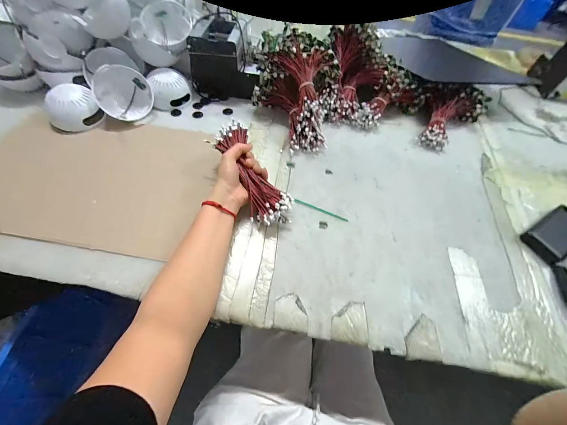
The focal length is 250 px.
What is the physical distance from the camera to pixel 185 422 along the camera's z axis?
506mm

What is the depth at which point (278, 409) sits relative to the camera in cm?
48.1

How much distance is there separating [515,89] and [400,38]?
0.429m

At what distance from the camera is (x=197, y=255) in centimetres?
37.0

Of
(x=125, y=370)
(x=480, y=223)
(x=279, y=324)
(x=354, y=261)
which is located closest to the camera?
(x=125, y=370)

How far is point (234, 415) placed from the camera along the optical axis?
0.468 meters

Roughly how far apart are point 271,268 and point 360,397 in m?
0.363

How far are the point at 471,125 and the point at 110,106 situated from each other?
90.9 centimetres

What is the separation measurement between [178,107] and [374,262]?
0.573m

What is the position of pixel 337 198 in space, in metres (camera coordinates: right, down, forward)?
(0.114, -0.030, 0.540)

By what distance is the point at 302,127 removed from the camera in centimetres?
56.7

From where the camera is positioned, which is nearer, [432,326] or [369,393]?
[432,326]

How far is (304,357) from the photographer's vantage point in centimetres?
59.8

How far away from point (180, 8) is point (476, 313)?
893mm

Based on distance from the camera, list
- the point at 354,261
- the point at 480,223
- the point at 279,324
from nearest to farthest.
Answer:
the point at 279,324 < the point at 354,261 < the point at 480,223

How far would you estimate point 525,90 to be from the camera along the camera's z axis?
78.8 cm

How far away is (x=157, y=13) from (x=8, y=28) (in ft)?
0.932

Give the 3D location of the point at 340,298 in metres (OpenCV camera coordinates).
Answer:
(0.095, 0.142, 0.421)

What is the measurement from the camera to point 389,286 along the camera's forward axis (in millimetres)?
440

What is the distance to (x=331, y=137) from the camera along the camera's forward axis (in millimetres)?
627

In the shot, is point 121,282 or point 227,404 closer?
point 121,282

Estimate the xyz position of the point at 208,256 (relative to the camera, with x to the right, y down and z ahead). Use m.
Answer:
(-0.110, 0.065, 0.372)
